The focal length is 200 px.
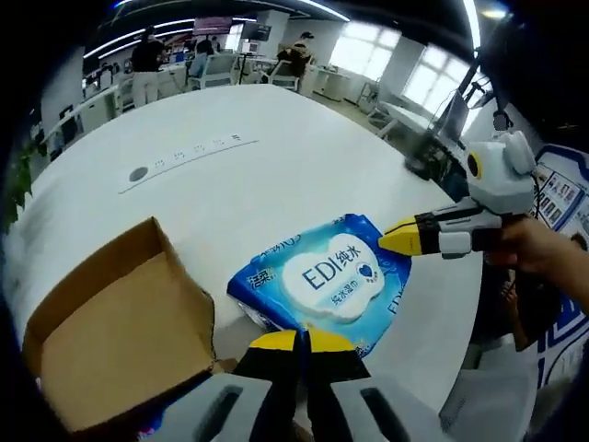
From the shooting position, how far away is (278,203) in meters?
0.27

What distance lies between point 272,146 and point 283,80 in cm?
255.8

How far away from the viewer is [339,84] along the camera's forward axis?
3.03 meters

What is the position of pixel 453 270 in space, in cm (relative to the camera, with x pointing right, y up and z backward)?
(29.4, -5.9, -29.5)

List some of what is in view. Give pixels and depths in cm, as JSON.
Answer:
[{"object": "smooth white table", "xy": [276, 174], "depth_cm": 30.7}]

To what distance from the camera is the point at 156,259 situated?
0.16 metres

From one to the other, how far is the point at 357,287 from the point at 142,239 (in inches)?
8.49

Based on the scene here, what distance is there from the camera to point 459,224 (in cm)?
13.4

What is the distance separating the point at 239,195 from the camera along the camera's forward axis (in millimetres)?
261

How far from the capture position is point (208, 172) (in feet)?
0.90

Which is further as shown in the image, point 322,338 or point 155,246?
point 155,246

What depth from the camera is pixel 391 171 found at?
437 mm

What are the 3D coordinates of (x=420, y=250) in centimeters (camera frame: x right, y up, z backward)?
(11.2, -1.0, -16.2)

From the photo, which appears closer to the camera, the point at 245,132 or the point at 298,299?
the point at 298,299

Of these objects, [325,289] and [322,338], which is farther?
[325,289]

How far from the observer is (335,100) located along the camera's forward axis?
11.074 feet

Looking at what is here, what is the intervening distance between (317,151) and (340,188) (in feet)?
0.40

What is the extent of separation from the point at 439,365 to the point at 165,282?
13.57 inches
